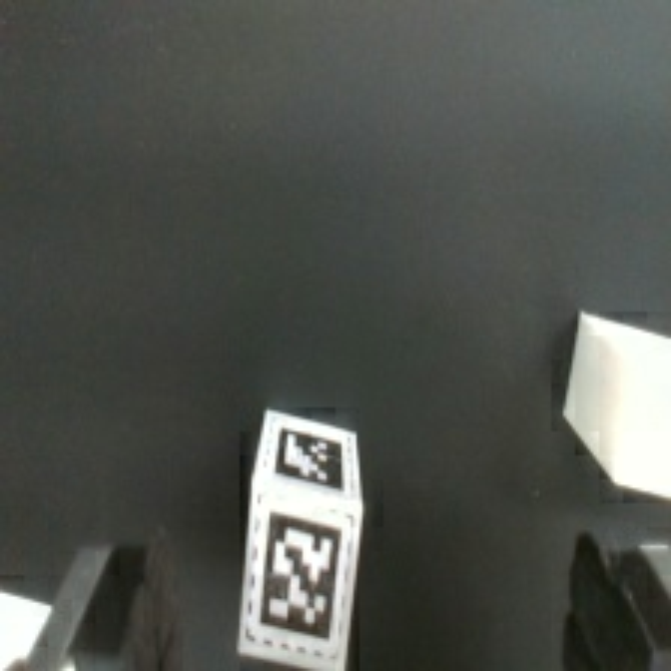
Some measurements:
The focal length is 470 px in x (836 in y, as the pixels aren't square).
- Depth of the spot at x=354, y=124 from the viewer? Reply in plain English.
- Approximately 14.8 cm.
- how far away is the spot at x=247, y=606 from the camera in this shot
Reply in plain English.
- 13.7 cm from the camera.
- Roughly how far is the spot at x=277, y=247 from the spot at x=175, y=277 in the actual scene? Reply in plain English.
- About 3.3 cm.
- How far away from the viewer does the spot at x=615, y=498 sit? Reply in plain English.
- Looks like 16.8 cm.
